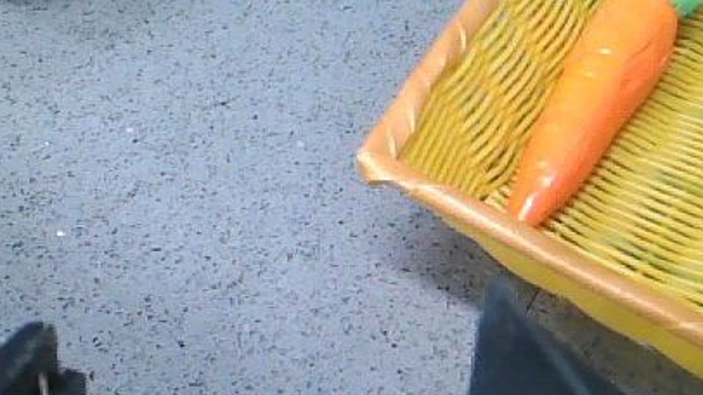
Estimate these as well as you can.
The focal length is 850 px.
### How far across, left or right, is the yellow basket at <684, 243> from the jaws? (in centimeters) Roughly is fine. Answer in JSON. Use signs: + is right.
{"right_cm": 17}

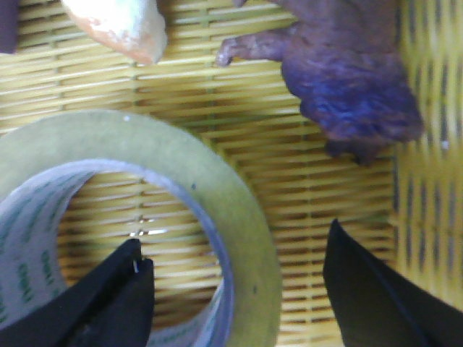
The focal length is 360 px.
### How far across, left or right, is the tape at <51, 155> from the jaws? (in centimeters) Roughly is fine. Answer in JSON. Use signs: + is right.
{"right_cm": -6}

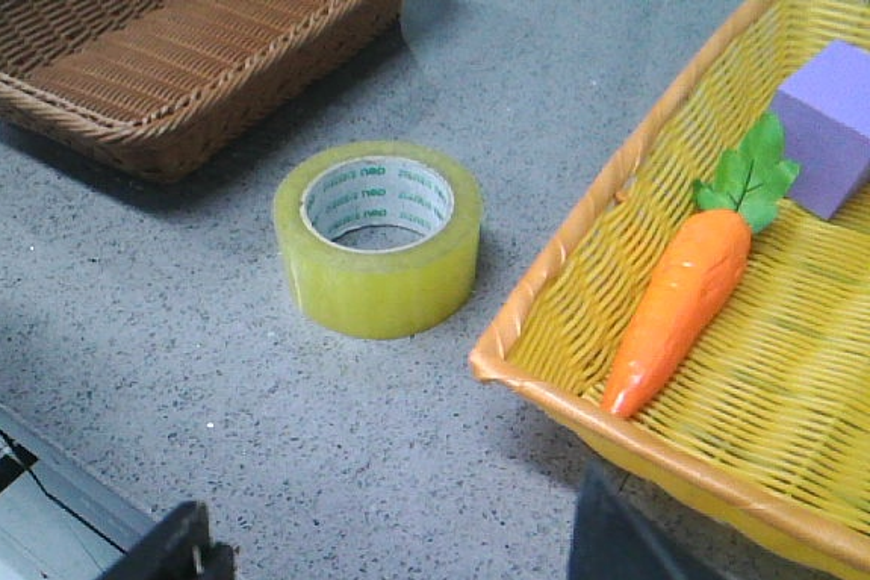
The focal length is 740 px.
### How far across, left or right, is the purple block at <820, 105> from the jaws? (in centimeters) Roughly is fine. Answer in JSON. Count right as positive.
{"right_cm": 22}

